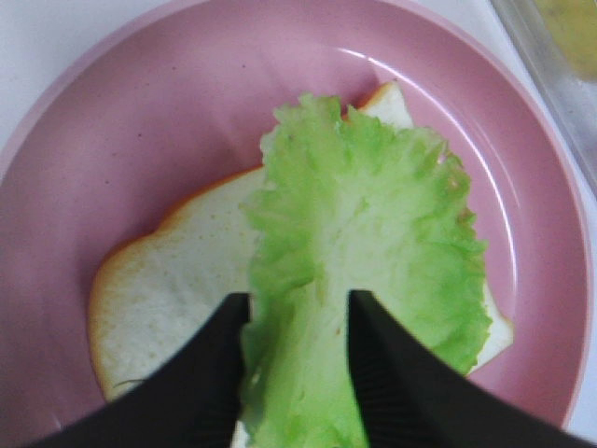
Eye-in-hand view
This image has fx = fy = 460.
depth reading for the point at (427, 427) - 63 millimetres
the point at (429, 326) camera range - 154 millimetres
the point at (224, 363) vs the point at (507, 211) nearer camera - the point at (224, 363)
